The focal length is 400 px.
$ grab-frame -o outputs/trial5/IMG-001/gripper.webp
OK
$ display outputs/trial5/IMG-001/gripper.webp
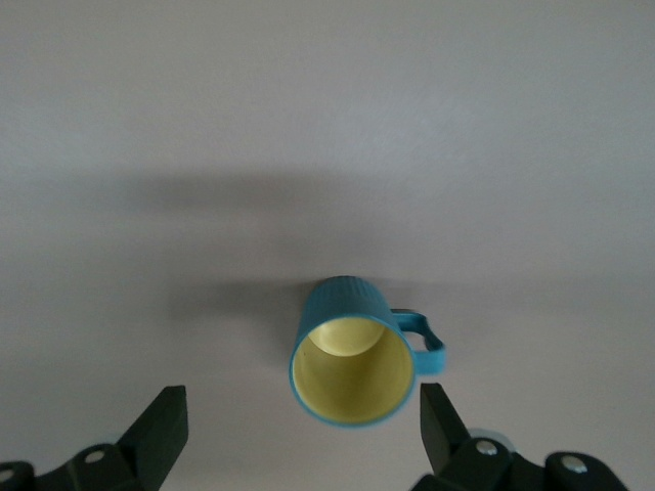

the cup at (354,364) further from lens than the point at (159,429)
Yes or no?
yes

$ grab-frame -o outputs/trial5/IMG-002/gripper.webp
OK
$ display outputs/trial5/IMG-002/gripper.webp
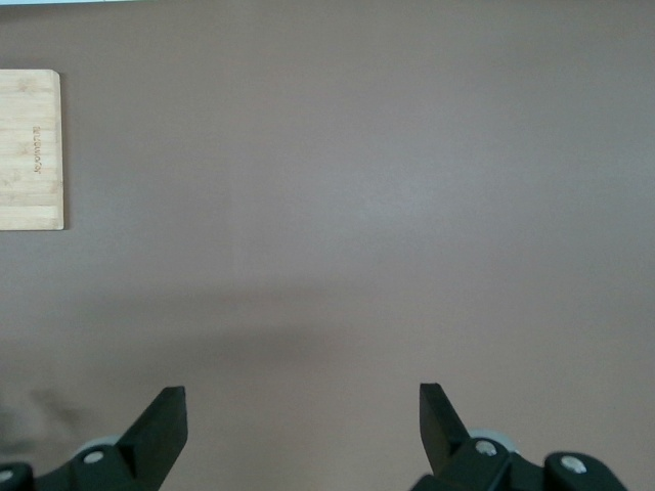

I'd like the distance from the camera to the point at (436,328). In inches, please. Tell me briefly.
Somewhere near 24.0 in.

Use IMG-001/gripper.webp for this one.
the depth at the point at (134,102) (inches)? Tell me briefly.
Its depth is about 11.9 in.

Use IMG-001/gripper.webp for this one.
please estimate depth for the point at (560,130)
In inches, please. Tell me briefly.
12.3 in.

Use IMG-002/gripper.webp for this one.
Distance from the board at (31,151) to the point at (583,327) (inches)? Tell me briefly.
It comes to 34.9 in.

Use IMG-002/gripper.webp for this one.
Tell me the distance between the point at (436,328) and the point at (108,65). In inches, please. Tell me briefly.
My estimate is 25.4 in.

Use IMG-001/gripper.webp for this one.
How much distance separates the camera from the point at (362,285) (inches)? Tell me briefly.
Somewhere near 12.6 in.

